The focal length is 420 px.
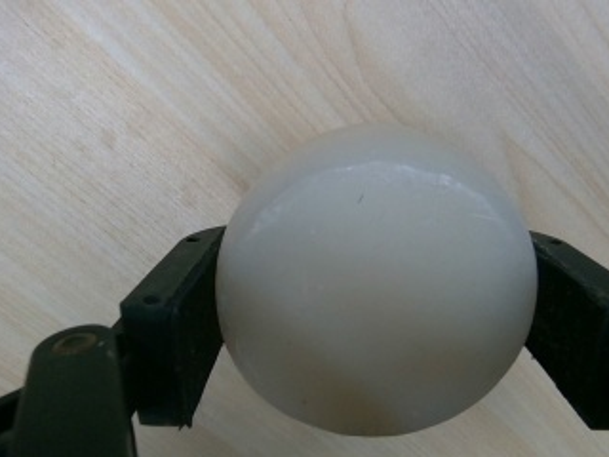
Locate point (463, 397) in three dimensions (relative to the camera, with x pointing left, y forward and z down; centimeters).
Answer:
(-3.2, 8.1, 3.4)

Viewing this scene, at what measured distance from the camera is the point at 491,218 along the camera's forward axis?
0.235ft

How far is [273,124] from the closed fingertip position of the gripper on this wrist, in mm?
50

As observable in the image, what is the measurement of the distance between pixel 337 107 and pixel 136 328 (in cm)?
8.9

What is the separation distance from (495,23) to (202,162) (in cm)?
10.0

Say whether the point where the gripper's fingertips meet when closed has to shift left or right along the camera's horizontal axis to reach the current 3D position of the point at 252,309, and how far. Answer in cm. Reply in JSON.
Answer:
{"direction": "left", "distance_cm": 2.6}

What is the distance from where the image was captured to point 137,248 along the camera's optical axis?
14.1 centimetres

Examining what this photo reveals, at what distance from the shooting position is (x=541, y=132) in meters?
0.130

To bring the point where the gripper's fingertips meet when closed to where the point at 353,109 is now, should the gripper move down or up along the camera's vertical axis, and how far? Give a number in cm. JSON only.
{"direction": "up", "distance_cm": 4.4}

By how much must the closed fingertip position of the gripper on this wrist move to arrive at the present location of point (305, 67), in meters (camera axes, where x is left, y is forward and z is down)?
(0.016, 0.014, -0.055)

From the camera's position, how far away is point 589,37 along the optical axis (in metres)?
0.123

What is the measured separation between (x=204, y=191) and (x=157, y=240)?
0.024 metres

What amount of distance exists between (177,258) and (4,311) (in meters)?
0.103

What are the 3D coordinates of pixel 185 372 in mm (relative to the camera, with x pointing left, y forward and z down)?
(20, 72, 24)

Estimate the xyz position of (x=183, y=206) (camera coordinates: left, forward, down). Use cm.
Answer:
(3.9, 13.7, -0.7)

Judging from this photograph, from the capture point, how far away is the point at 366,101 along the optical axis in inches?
5.05

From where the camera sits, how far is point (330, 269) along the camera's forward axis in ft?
0.245

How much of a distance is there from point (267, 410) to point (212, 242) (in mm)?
97

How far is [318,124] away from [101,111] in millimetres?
66

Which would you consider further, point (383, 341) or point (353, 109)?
point (353, 109)

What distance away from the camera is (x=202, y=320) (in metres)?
0.079

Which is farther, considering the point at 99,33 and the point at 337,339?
the point at 99,33

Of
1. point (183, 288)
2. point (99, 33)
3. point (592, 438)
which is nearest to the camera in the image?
point (183, 288)

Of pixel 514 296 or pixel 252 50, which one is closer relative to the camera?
pixel 514 296

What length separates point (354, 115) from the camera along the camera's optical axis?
0.129m

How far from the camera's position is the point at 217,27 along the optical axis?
12.3cm

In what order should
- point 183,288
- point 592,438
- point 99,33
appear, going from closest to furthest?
point 183,288, point 99,33, point 592,438
